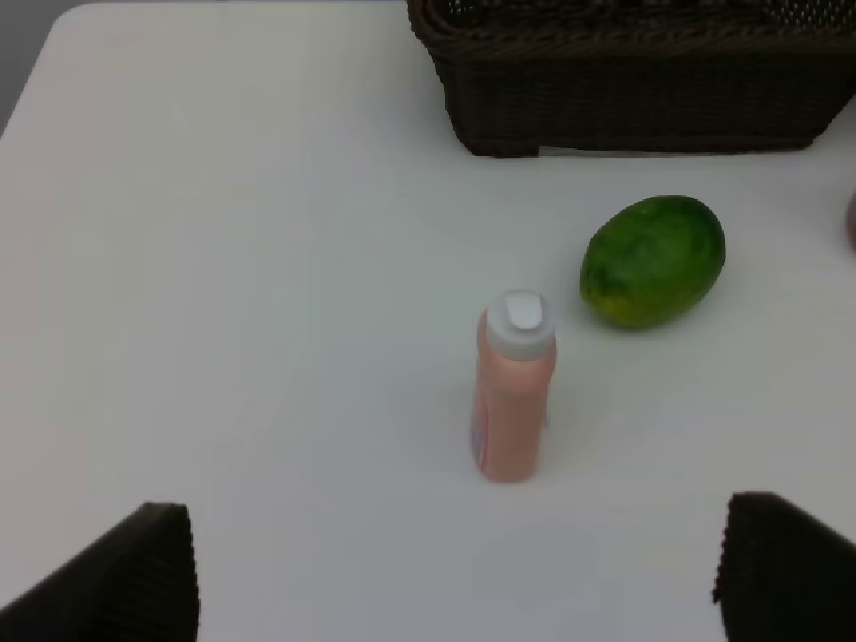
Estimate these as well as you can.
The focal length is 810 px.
The physical width of the pink bottle near x=515, y=388 comes out to 0.032 m.
